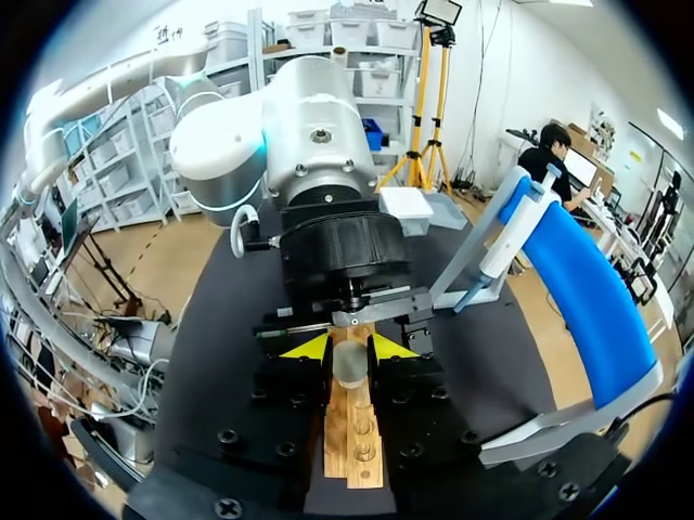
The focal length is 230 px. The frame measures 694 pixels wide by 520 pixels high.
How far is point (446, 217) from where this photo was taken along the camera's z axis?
22.59 inches

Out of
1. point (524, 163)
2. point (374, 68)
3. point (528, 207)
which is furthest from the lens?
point (374, 68)

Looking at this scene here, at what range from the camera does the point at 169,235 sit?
1776mm

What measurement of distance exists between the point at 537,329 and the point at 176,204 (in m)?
3.32

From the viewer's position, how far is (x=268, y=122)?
0.586ft

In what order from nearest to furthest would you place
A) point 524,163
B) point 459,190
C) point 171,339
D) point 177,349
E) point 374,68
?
point 177,349, point 171,339, point 524,163, point 374,68, point 459,190

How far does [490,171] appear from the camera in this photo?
7.652ft

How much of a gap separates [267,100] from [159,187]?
8.879 feet

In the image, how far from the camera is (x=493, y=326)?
350 millimetres

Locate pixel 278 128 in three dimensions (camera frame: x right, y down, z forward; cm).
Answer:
(-6.3, -10.7, 16.8)

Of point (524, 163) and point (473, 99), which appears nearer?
point (524, 163)

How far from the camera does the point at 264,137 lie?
0.19 meters

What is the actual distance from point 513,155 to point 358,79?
187.5 cm

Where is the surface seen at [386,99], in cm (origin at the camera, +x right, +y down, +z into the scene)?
(25.9, -112.9, 139.4)

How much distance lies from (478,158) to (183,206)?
326.7 centimetres

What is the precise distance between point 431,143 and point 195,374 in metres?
2.04

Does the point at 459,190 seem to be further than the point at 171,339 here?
Yes

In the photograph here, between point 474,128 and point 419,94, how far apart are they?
1.09m

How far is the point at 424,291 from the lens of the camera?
161mm

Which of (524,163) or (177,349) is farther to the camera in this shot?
(524,163)

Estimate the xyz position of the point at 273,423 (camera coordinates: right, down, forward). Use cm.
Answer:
(-2.9, 6.3, 6.3)

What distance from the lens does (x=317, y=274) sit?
0.09 m

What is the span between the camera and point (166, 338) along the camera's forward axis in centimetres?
79.6
